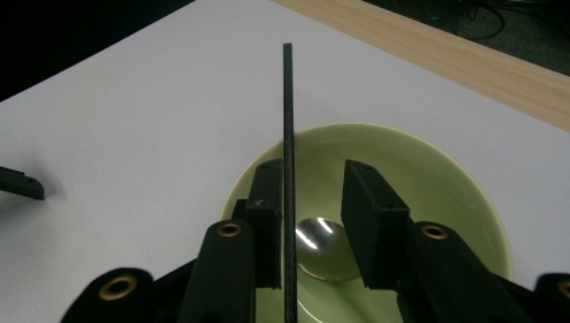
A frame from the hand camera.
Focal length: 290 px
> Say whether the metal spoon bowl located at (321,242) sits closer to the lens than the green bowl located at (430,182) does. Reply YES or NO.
NO
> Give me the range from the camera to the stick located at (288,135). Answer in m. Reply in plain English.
0.149 m.
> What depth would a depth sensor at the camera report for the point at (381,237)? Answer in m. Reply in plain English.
About 0.072 m.
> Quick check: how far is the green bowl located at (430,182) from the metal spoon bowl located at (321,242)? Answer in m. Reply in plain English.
Just about 0.069 m.
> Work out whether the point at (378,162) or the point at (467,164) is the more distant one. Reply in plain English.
That would be the point at (467,164).
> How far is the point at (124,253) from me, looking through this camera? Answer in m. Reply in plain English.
Maybe 0.207 m.
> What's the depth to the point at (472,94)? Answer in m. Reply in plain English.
0.253 m, roughly.
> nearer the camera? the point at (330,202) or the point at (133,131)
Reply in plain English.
The point at (330,202).
